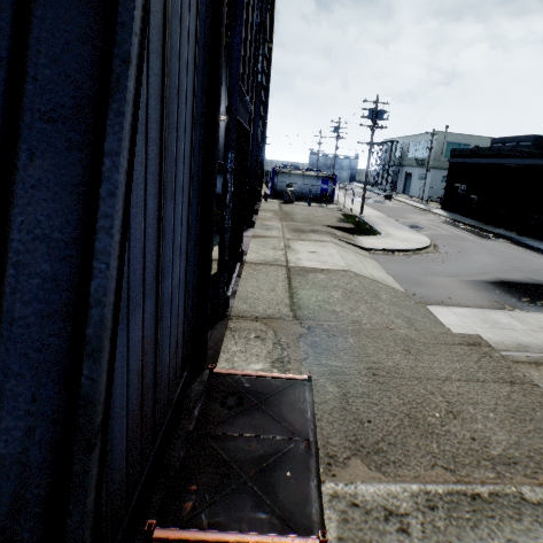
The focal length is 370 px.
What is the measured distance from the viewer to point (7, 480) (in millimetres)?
1889

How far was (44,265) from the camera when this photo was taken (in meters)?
1.81

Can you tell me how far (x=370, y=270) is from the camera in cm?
1439

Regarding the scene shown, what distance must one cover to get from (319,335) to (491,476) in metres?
3.93

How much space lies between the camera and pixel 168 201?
12.7 ft

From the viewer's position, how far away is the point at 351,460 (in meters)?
4.85

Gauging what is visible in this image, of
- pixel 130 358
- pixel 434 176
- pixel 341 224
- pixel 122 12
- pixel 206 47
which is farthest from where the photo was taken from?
pixel 434 176

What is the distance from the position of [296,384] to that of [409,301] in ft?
26.9

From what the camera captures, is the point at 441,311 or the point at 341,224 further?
the point at 341,224

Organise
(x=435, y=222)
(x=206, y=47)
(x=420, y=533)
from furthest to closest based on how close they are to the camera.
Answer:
(x=435, y=222)
(x=206, y=47)
(x=420, y=533)

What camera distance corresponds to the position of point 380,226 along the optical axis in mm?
25751

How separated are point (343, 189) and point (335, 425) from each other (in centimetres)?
5889

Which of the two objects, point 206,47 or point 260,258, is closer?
point 206,47

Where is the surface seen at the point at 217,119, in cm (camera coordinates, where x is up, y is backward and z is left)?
(224, -529, 79)

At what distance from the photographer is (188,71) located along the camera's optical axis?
410 centimetres

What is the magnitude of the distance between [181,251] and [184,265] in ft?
0.92

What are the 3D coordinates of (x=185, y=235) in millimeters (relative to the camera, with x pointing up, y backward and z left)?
(483, -4857, 1103)

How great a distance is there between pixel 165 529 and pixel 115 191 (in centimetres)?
227

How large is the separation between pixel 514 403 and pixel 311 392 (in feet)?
14.0

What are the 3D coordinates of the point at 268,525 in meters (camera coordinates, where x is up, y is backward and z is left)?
(-1.73, -2.74, 0.01)

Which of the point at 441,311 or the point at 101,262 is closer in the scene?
the point at 101,262

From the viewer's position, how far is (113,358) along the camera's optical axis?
1.85 meters

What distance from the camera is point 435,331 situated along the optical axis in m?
9.44
